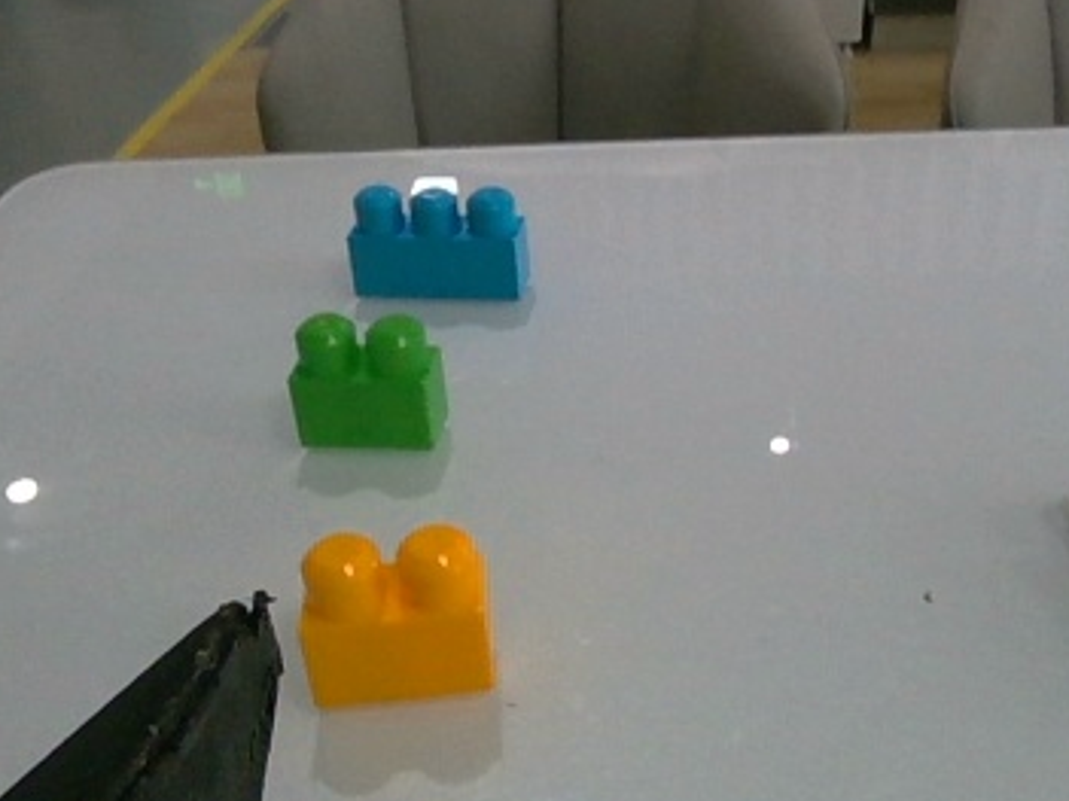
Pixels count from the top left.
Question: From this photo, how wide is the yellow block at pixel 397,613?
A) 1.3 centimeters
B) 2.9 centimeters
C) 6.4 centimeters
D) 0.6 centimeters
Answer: C

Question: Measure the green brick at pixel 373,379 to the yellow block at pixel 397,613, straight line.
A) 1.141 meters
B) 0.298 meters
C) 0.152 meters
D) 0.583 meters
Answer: C

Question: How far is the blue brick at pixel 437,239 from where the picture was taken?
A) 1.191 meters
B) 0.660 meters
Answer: B

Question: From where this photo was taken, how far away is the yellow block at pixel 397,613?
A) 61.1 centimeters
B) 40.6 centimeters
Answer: B

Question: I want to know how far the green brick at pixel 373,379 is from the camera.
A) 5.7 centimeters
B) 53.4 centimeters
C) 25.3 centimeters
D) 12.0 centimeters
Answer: B

